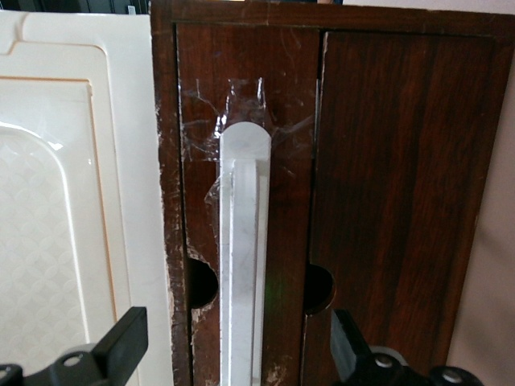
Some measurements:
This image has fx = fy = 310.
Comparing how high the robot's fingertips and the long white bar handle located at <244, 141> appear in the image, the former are lower.
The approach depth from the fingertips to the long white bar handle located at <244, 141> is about 3.2 cm.
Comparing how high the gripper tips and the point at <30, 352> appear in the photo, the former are higher.
